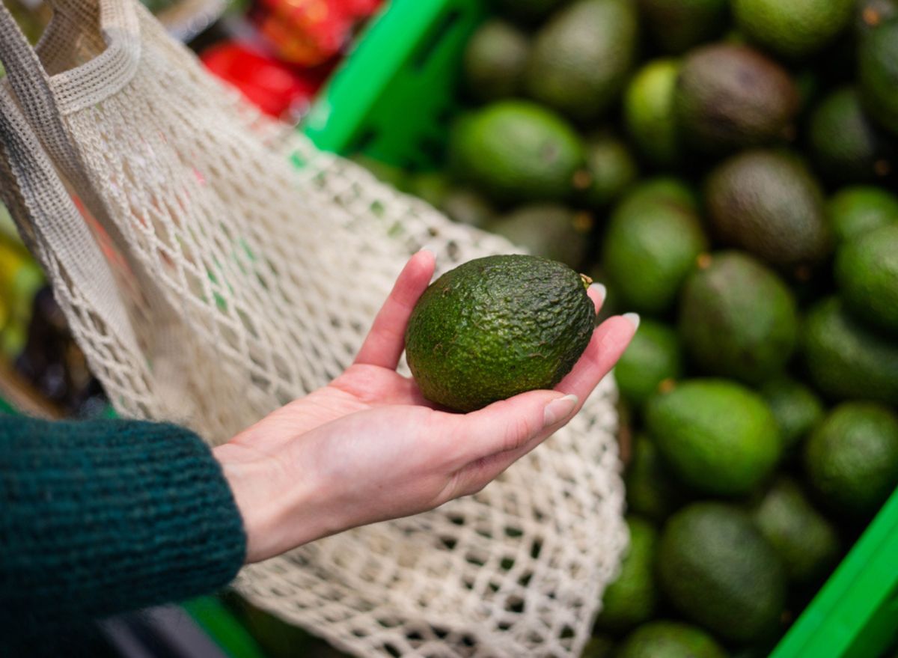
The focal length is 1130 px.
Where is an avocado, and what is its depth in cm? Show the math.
Position in the image: (497, 329)
Opposite edges: (408, 365), (587, 295)
Apparent size = √((587 - 408)² + (365 - 295)²) = 192 px
Physical size ≈ 8.7 cm
Depth = focal length · physical size / apparent size = 1130 · 8.7 / 192 = 51.2 cm
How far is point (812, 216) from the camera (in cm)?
68.2
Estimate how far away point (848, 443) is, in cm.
63.0
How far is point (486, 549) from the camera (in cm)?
63.5
